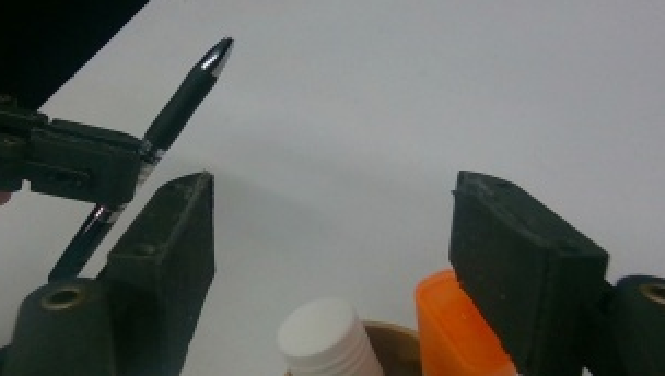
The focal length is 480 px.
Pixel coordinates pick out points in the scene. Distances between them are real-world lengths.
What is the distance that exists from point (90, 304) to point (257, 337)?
20.1 cm

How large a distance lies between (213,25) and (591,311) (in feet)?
1.479

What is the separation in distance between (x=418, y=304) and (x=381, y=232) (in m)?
0.173

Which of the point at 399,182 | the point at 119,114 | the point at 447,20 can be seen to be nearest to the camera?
the point at 399,182

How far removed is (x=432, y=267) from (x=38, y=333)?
0.682ft

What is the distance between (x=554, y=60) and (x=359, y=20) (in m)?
0.151

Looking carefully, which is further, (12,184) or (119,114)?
(119,114)

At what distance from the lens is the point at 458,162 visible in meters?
0.277

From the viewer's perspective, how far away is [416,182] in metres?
0.278

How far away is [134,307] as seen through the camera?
0.070 metres

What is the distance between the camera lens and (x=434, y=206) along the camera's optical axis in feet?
0.873

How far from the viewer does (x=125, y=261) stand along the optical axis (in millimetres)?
70

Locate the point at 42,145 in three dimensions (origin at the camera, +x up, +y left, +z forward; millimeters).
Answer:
(17, 112, 175)

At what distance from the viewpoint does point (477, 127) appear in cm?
28.6

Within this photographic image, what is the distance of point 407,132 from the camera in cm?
30.1

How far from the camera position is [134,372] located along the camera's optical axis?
72 mm

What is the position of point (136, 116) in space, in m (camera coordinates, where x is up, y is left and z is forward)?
(0.064, 0.175, 0.410)

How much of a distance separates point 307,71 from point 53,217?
23.7 cm

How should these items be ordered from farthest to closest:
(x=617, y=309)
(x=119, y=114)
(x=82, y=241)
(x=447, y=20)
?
(x=119, y=114)
(x=447, y=20)
(x=82, y=241)
(x=617, y=309)

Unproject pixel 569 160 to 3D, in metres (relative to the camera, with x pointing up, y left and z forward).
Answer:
(0.014, -0.122, 0.256)

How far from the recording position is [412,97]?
0.316 meters

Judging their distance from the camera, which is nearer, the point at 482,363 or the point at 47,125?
the point at 482,363
